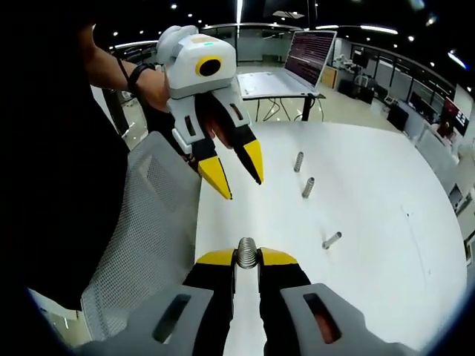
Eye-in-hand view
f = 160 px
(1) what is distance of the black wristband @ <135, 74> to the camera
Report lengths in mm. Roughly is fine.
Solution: Roughly 164 mm
